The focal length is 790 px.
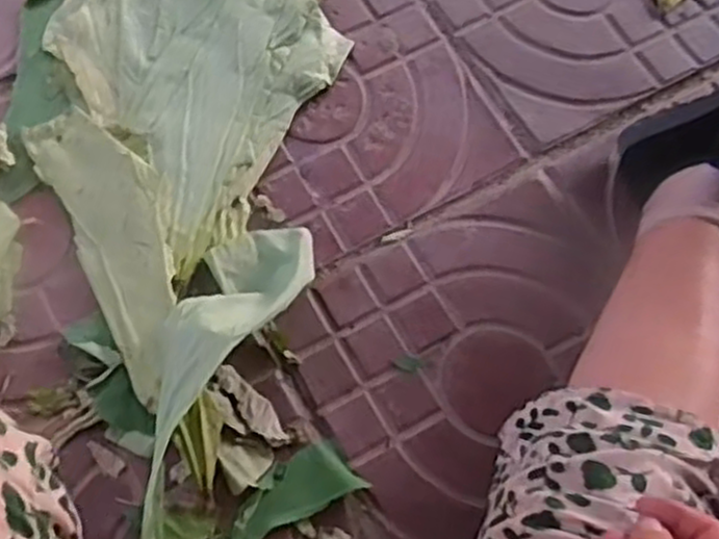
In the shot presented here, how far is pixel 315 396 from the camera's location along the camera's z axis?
0.668 metres

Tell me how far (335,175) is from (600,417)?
309 millimetres

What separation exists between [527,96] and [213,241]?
342 millimetres

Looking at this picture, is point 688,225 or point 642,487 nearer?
point 642,487

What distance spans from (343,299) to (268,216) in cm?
10.0

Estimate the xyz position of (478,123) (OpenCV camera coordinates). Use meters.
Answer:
(0.110, -0.141, 0.771)

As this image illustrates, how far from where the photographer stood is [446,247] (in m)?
0.729

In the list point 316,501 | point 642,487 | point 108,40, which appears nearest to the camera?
point 642,487

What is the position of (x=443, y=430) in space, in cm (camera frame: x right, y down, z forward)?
(6.7, 13.3, 67.5)

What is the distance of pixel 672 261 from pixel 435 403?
8.63 inches

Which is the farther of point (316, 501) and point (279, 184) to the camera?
point (279, 184)

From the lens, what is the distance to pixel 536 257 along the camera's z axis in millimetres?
741

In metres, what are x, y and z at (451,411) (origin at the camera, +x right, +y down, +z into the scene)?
(0.073, 0.118, 0.679)

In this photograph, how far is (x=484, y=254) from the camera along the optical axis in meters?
0.730

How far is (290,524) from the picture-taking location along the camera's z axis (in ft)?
2.062

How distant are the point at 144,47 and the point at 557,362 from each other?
47.2 centimetres

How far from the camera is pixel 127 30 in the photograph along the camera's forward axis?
0.726 metres

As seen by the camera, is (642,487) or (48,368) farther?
(48,368)

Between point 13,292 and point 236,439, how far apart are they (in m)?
0.229

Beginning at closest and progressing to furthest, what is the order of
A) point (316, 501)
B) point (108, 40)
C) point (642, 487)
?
1. point (642, 487)
2. point (316, 501)
3. point (108, 40)

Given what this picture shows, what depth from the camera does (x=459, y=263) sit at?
0.725 meters

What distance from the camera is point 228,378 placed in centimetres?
65.5

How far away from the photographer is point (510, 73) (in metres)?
0.796
